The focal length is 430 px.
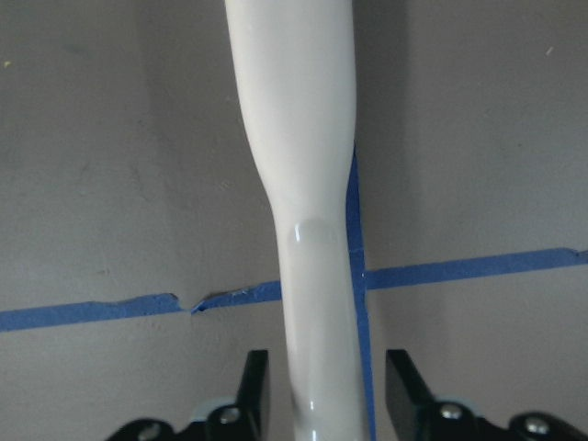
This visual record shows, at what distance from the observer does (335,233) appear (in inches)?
5.08

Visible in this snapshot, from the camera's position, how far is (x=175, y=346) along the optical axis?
0.203 meters

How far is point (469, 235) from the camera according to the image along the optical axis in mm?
198

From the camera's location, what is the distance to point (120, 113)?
18.0cm

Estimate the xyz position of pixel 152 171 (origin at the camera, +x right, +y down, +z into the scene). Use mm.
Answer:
(-62, -22, 185)

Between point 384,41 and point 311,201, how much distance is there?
3.64 inches

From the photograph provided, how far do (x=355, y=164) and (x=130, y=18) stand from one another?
111mm

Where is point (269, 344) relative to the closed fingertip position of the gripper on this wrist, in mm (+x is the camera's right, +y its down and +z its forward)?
(-25, 1, 45)

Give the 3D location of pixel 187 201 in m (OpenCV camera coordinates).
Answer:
(-0.048, -0.009, 0.189)

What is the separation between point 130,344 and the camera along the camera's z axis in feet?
0.662

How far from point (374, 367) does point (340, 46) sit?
0.500ft

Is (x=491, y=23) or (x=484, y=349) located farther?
(x=484, y=349)

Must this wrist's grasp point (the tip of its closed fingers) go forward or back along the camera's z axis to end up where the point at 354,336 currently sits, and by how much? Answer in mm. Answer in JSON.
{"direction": "back", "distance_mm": 31}

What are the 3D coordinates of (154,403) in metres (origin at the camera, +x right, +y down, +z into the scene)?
(-0.069, 0.089, 0.209)

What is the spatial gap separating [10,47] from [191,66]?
0.240 ft

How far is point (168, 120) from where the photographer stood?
0.595 ft

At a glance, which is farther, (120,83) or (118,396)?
(118,396)

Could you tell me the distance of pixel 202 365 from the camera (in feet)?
0.676

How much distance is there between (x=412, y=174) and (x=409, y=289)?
0.180 ft

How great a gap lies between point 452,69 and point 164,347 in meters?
0.181

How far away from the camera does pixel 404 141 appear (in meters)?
0.187

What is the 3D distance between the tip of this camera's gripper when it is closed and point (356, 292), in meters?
0.051

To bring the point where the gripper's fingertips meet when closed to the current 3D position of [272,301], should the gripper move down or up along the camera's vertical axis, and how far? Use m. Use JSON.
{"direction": "up", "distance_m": 0.020}

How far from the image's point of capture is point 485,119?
7.38 inches
